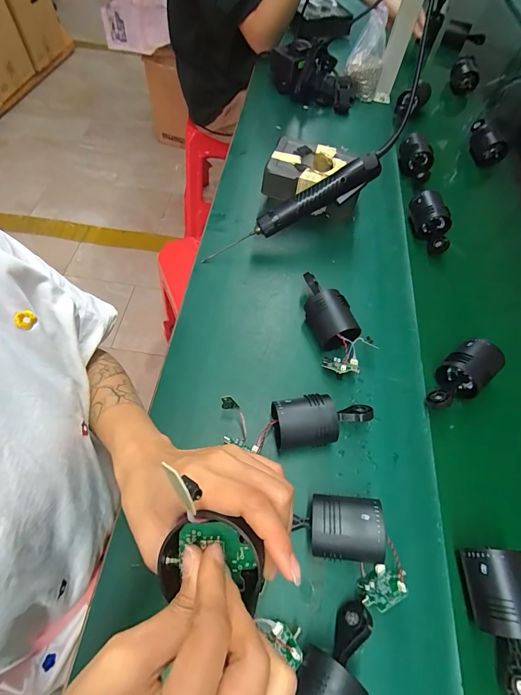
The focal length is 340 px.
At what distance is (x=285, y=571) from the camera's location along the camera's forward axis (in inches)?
6.79

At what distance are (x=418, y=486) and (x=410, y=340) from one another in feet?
0.639

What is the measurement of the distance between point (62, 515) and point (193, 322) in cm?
27.5

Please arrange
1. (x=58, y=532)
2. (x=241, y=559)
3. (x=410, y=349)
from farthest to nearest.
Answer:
(x=410, y=349)
(x=58, y=532)
(x=241, y=559)

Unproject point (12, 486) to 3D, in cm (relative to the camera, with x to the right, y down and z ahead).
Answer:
(-16.2, 9.0, 22.6)

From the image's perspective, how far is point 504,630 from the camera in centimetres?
31.4

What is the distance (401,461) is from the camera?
0.408 m

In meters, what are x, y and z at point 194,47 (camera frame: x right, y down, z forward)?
(-0.198, -0.902, 0.985)

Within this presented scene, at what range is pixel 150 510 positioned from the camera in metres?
0.212

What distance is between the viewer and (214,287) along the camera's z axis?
0.513 m

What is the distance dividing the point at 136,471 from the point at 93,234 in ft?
5.604

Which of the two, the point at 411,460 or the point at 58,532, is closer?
the point at 58,532

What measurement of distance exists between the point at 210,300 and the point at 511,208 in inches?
39.04

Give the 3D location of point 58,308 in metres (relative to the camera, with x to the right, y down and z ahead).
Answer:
(-0.165, -0.033, 0.276)

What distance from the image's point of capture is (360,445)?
0.416m

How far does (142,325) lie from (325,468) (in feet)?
3.603

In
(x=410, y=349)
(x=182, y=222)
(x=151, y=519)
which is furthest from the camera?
(x=182, y=222)

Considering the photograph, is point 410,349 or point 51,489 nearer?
point 51,489

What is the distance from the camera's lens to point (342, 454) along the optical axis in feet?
1.350

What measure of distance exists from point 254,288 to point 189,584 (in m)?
0.404

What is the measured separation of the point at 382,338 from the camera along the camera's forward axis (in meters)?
0.485

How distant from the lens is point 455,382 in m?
0.458

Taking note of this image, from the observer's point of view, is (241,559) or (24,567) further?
(24,567)
